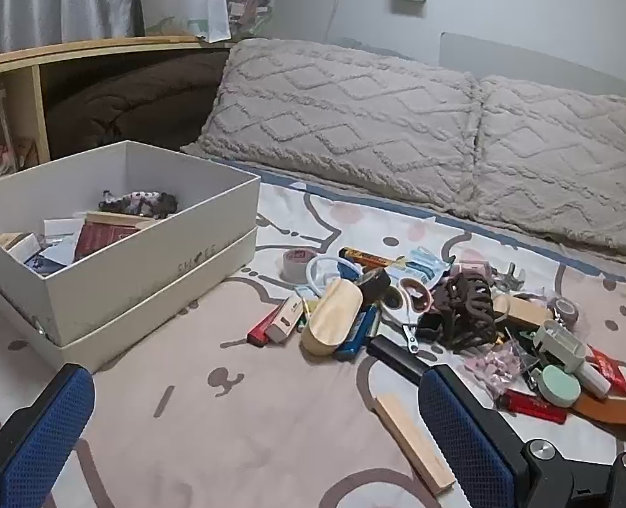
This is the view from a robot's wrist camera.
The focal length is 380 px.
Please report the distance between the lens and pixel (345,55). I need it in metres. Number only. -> 0.867
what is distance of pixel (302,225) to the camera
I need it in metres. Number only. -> 0.612
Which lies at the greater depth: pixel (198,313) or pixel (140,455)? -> pixel (198,313)
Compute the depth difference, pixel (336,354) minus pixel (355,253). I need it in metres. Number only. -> -0.164
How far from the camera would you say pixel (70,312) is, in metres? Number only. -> 0.254
